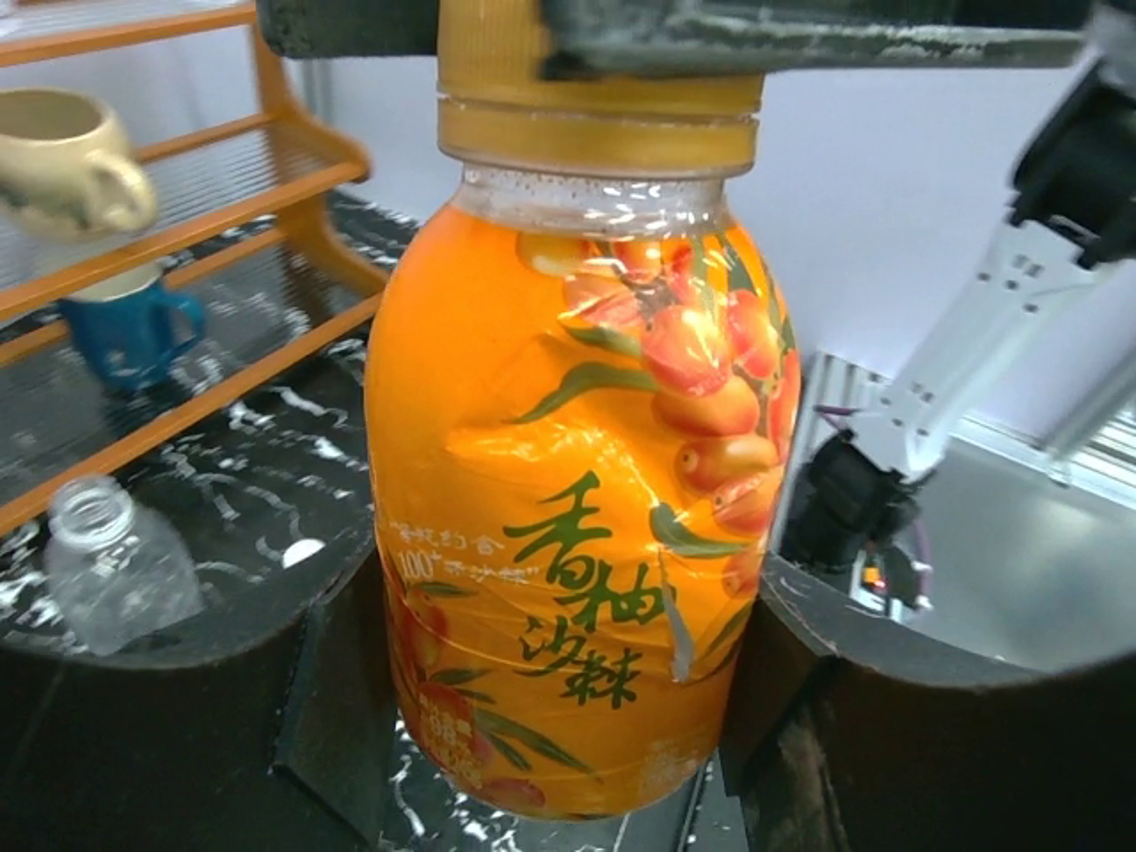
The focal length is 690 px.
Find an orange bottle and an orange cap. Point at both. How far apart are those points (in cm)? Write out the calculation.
Orange bottle: at (586, 364), depth ≈ 7.7 cm
Orange cap: at (503, 116), depth ≈ 7.3 cm
Offset across the image ≈ 2.7 cm
Depth offset = 7.7 - 7.3 = 0.4 cm
Total distance = √(offset across the image² + depth offset²) = √(2.7² + 0.4²) = 2.7 cm
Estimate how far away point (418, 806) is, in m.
0.45
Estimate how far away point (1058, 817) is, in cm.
4.2
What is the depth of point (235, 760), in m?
0.07
